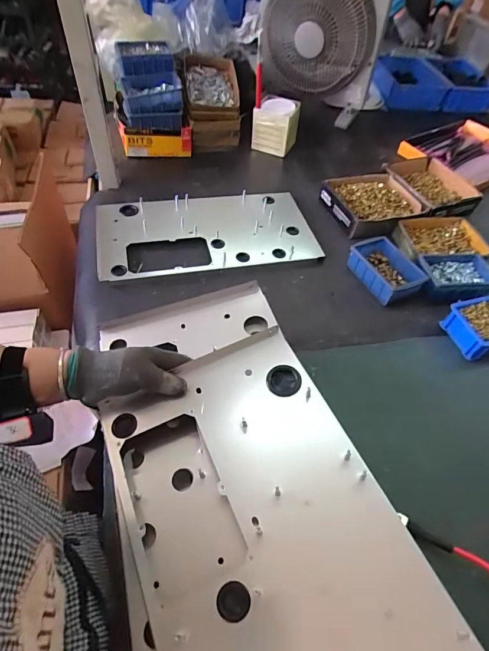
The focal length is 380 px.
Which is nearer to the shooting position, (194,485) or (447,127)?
(194,485)

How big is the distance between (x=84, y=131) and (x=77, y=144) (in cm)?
9.9

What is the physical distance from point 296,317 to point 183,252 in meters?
0.275

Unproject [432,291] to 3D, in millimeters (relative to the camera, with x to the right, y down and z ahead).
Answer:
(380, -69, 775)

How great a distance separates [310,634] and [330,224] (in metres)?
0.806

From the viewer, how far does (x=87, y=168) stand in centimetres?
95.6

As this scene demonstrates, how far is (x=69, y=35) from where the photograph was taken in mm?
685

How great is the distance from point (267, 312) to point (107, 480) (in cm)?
32.1

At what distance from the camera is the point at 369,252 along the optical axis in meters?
0.837

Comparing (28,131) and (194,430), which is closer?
(194,430)

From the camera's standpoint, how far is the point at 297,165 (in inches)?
42.49

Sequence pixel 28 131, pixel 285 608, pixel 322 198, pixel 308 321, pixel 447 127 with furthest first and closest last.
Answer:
pixel 28 131, pixel 447 127, pixel 322 198, pixel 308 321, pixel 285 608

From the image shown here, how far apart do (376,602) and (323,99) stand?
1.374 meters

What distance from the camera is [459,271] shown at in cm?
82.3

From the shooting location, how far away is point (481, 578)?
1.535ft

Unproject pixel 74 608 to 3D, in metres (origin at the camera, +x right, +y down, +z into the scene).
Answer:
(-0.149, 0.249, 0.336)

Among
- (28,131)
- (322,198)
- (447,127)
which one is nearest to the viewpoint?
(322,198)

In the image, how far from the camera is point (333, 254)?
2.812 feet

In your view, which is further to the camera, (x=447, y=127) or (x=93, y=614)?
(x=447, y=127)

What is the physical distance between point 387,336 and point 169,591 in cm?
54.6

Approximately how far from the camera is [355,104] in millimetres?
1293

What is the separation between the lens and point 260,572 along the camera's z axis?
0.356 metres

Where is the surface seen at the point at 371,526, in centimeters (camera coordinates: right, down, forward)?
(12.2, 19.4, 36.9)
